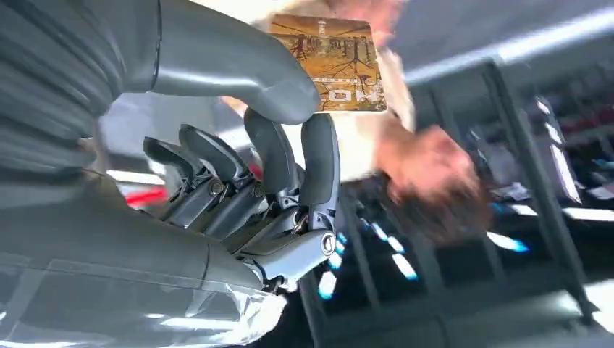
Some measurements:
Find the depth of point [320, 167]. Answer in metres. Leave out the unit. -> 0.134
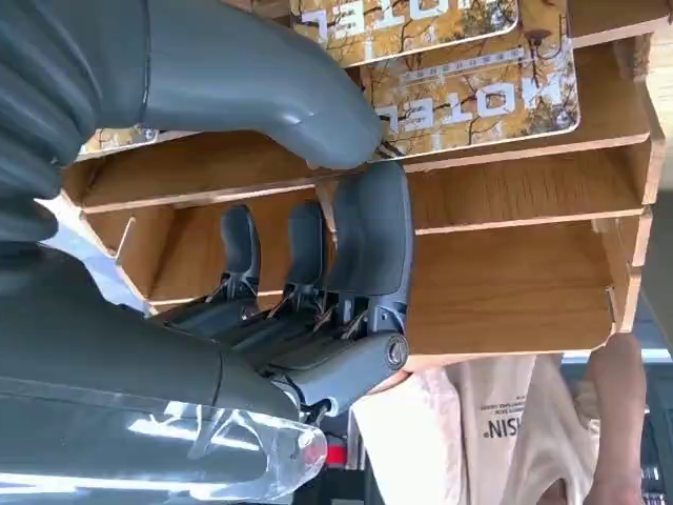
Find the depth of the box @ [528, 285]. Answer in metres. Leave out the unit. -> 0.190
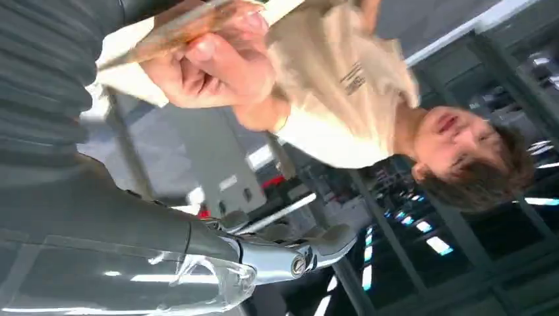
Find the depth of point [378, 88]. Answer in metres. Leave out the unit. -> 0.652
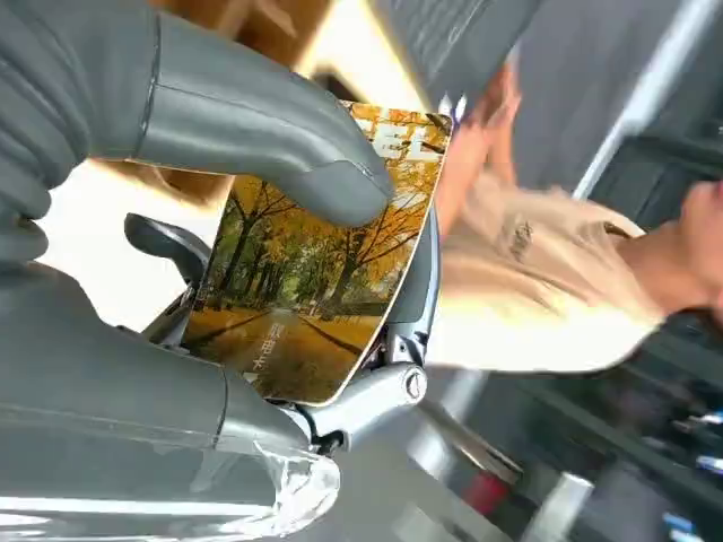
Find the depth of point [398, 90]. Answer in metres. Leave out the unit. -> 0.480
